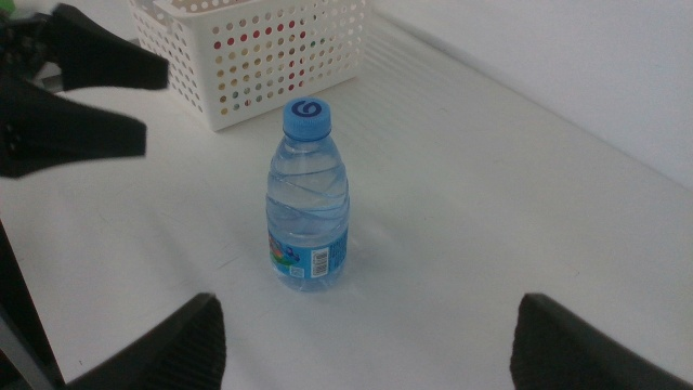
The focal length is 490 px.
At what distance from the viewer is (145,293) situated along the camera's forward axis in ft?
1.348

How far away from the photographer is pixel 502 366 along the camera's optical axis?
1.237 feet

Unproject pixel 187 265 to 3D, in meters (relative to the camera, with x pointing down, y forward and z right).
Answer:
(0.063, 0.434, -0.140)

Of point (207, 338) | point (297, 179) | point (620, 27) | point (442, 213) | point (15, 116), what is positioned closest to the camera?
point (207, 338)

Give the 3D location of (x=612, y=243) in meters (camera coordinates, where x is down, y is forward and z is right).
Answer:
(0.047, 0.481, 0.260)

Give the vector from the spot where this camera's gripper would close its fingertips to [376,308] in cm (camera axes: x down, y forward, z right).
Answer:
(6.4, 29.4, 1.9)

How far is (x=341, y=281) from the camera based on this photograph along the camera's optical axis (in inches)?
17.00

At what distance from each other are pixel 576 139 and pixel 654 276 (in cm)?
21.5

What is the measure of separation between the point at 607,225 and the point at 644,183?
9.8 cm

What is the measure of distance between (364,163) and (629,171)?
30.5 centimetres

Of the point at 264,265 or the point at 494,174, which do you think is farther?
the point at 494,174

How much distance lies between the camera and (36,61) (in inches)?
11.91

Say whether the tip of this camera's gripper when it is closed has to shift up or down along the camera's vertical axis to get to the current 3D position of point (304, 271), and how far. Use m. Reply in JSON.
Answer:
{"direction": "down", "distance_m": 0.027}

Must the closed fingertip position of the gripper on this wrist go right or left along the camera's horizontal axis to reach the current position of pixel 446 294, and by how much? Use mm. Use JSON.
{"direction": "right", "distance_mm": 81}

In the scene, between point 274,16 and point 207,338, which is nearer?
point 207,338

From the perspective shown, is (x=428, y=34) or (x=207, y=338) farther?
(x=428, y=34)

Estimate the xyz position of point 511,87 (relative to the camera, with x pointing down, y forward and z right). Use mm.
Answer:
(-150, 685, 230)

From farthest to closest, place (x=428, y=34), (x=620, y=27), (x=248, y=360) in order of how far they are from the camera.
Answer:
(x=428, y=34), (x=620, y=27), (x=248, y=360)

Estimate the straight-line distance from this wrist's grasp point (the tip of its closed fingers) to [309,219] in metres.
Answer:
0.226

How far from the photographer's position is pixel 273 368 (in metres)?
0.368

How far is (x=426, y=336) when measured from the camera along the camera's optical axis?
394mm

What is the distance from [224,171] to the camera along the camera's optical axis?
530 mm

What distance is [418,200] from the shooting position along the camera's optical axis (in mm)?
514

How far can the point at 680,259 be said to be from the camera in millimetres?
468

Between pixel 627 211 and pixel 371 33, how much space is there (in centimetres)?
48.0

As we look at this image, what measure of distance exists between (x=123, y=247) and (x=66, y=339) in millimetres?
95

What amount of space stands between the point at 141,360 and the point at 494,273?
0.402 meters
